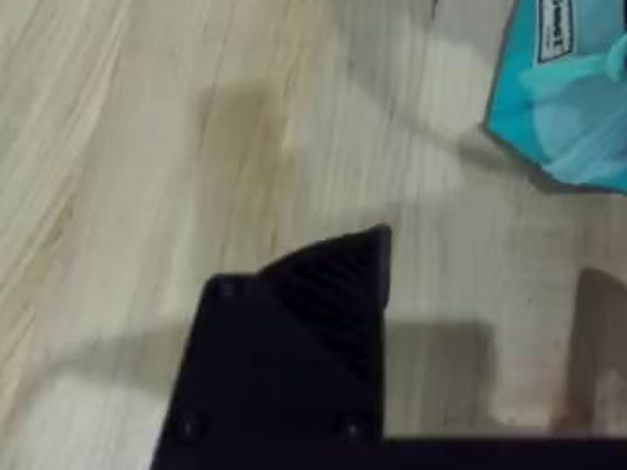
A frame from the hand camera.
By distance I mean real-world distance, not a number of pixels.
[request] What's the length of the vector from the spot at pixel (31, 346) to the spot at pixel (505, 299)?
[reply] Approximately 193 millimeters.
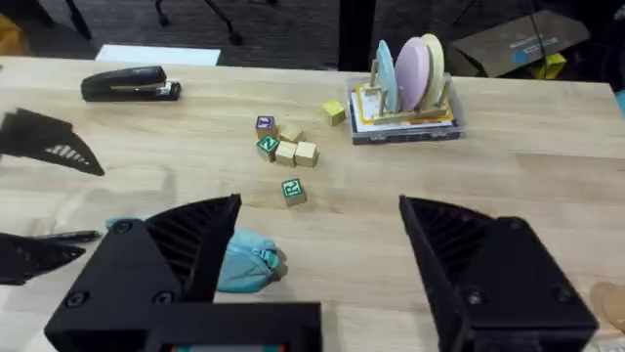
[request] What's the length of the vector from the spot at pixel (211, 28) to the spot at pixel (288, 210)?
[reply] Approximately 1917 millimeters.
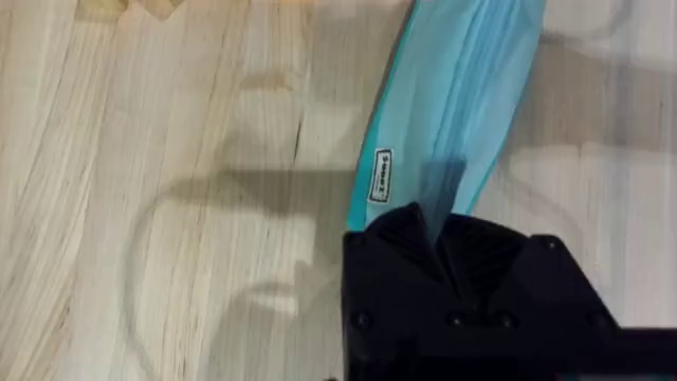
[request] What's the length of the vector from the spot at pixel (54, 321) to the spot at pixel (311, 216)?
[reply] Approximately 186 millimeters.
